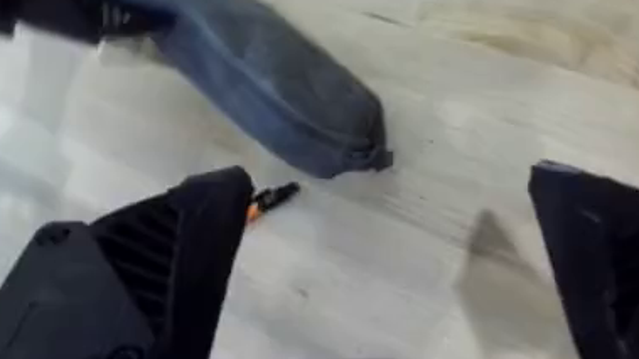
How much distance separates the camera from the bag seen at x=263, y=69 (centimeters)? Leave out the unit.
40.1
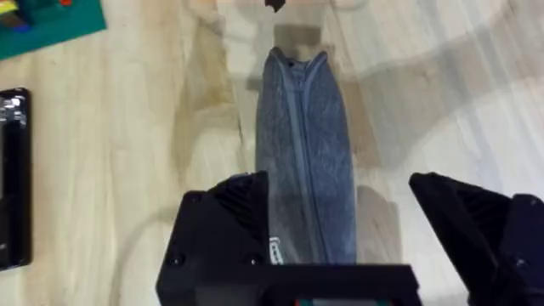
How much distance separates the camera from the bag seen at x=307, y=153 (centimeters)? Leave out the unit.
22.8
